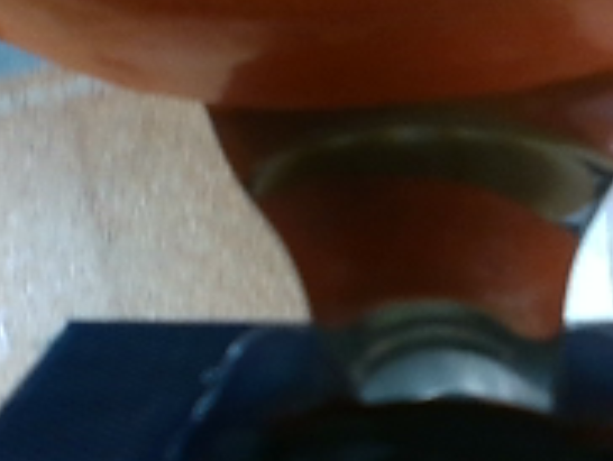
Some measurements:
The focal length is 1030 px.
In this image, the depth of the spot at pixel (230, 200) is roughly 11 inches.
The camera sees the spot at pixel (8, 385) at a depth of 11 inches.
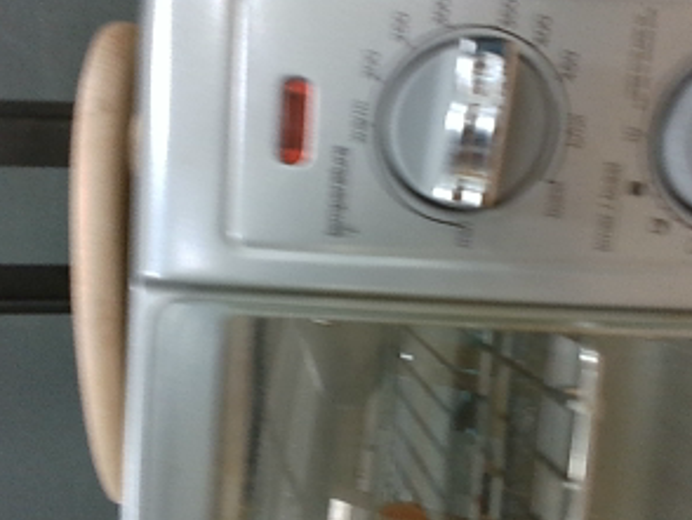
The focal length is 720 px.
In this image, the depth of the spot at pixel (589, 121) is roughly 6 inches.
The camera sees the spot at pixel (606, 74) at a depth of 6 inches.
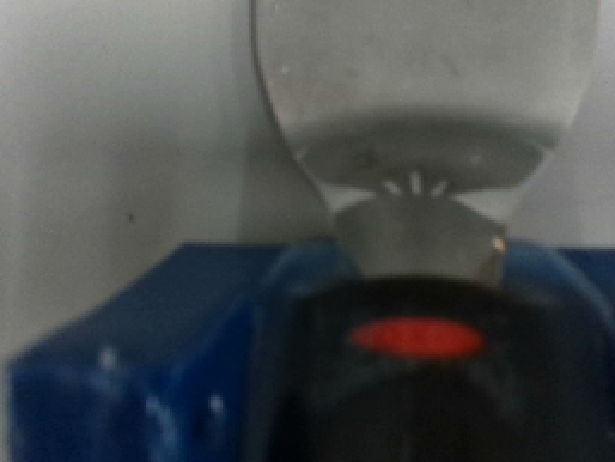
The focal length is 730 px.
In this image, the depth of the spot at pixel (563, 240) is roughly 4 inches.
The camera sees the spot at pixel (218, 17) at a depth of 4 inches.
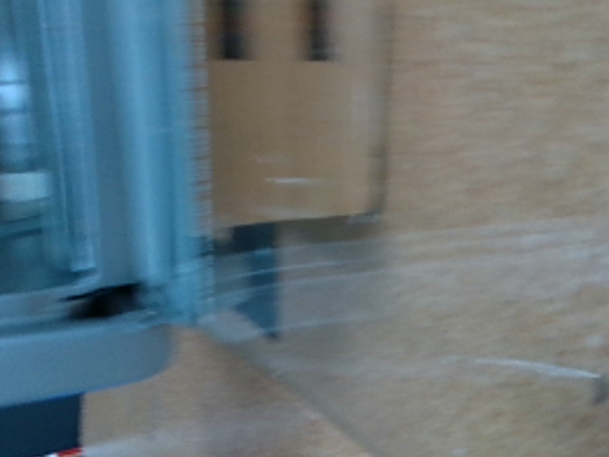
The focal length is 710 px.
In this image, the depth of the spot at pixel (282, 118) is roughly 7 inches.
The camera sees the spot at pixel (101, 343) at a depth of 7 inches.
